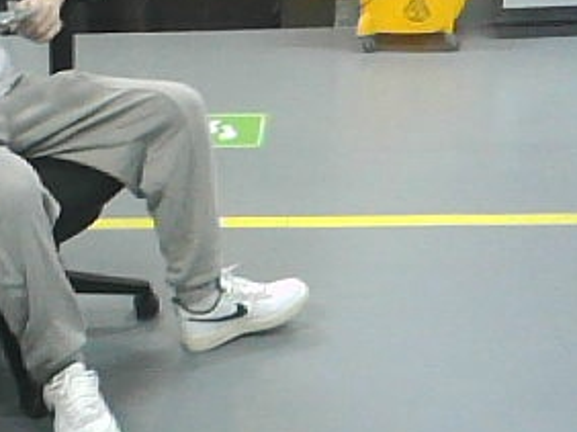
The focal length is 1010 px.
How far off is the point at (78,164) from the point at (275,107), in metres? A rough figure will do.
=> Around 1.45 m.
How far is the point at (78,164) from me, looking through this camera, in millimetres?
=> It's roughly 1841 mm from the lens.
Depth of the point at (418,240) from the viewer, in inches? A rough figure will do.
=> Approximately 94 in.
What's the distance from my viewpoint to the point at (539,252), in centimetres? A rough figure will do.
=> About 231 cm.
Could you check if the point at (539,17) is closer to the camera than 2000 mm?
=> nope
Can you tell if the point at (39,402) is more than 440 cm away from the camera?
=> nope
